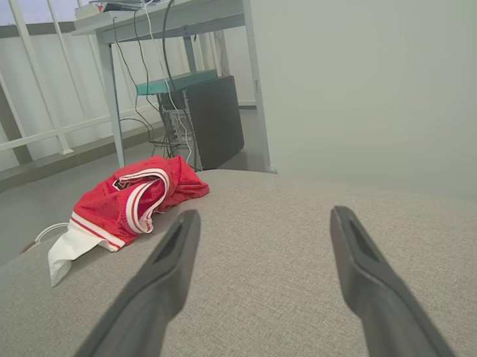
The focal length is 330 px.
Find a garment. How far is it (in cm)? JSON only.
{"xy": [151, 185], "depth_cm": 43.8}
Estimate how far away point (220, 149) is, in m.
1.882
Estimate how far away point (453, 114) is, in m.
0.650
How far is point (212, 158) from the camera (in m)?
1.805
